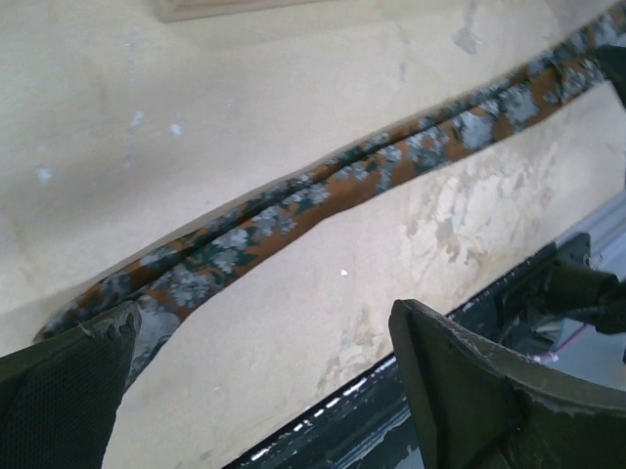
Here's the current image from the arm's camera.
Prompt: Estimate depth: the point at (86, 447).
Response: Depth: 10.7 cm.

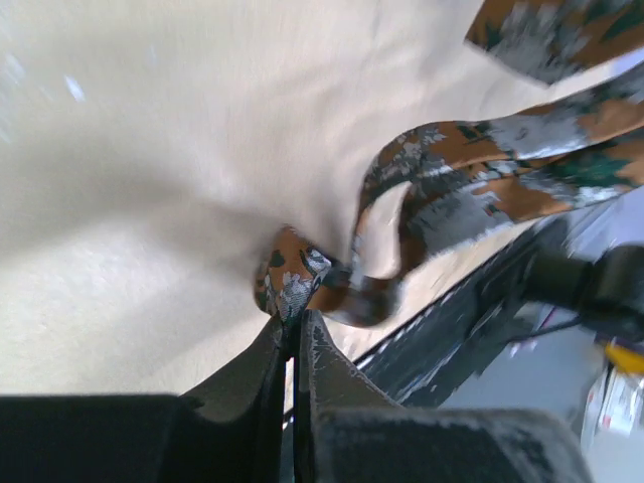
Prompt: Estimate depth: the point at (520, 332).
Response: Depth: 50.4 cm.

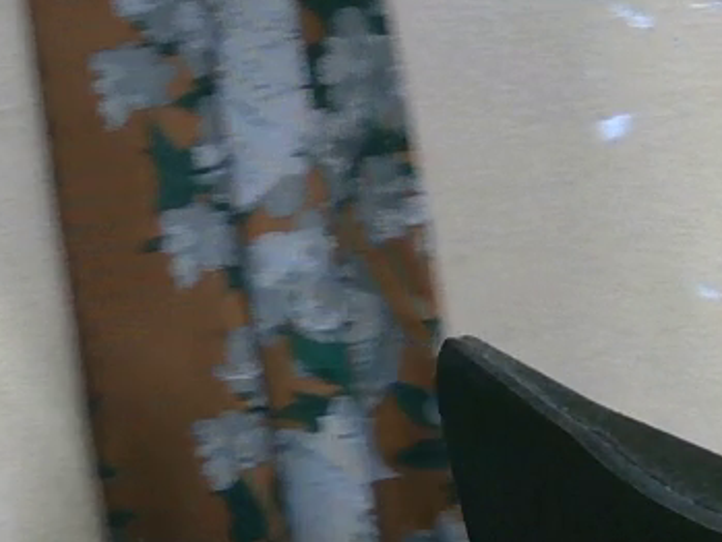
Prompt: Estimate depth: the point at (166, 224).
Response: Depth: 15.1 cm.

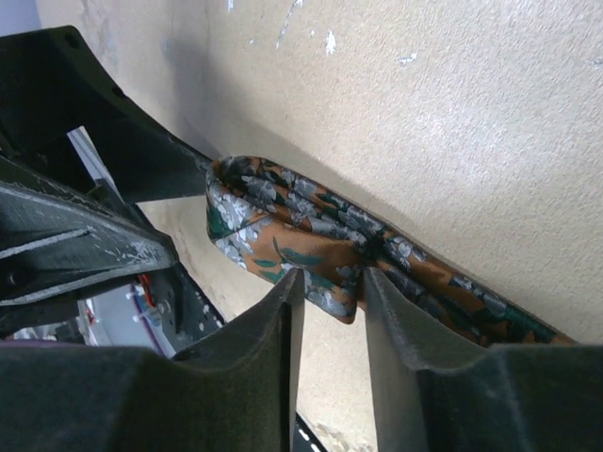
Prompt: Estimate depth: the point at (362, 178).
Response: Depth: 16.1 cm.

